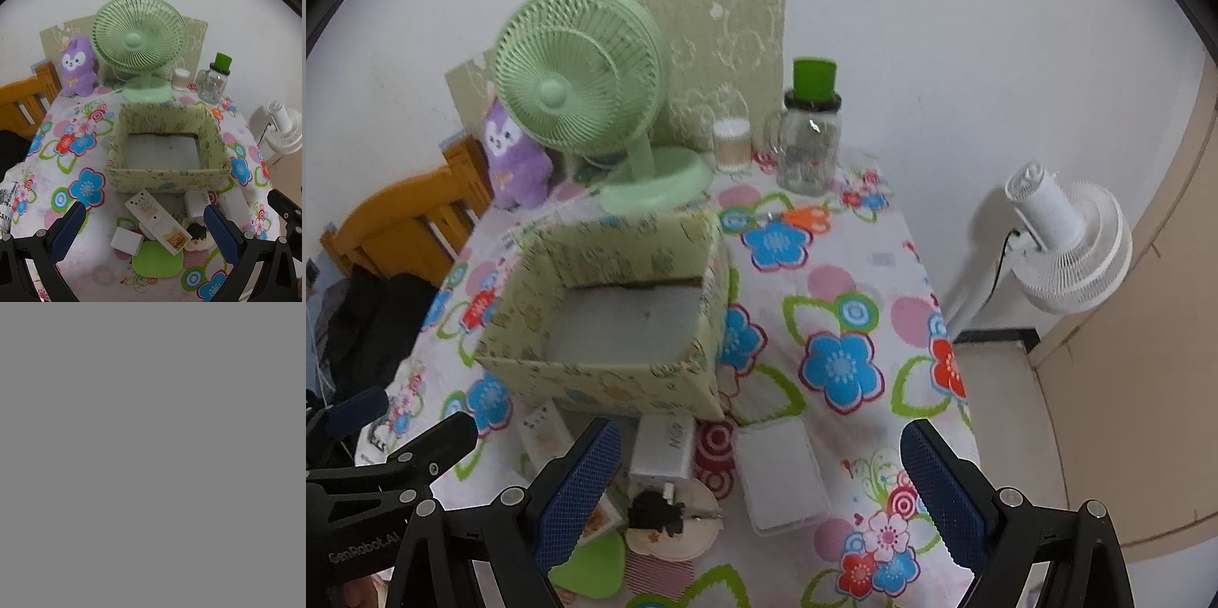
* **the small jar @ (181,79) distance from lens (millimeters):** 460
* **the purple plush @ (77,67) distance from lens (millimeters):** 365
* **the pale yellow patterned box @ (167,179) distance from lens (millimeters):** 213
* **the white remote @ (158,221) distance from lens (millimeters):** 211
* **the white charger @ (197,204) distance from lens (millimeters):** 241
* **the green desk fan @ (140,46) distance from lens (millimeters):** 244
